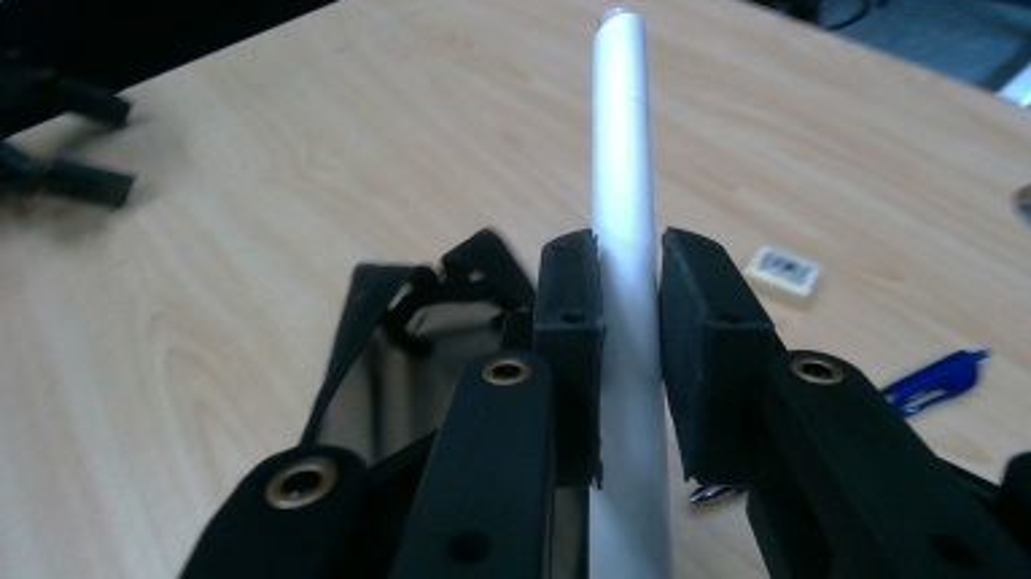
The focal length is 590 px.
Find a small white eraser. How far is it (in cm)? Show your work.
Pixel: (784, 270)
Edges: (751, 257), (813, 282)
Apparent size = sqrt((813 - 751)^2 + (282 - 257)^2) = 67 px
Real size ≈ 3.1 cm
Depth = focal length * real size / apparent size = 590 * 3.1 / 67 = 27.3 cm
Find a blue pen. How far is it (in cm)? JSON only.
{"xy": [935, 381], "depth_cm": 24.4}
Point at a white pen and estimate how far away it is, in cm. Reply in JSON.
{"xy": [628, 203], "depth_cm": 11.1}
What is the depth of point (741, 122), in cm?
38.1
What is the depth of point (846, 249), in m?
0.306
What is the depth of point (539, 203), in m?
0.343
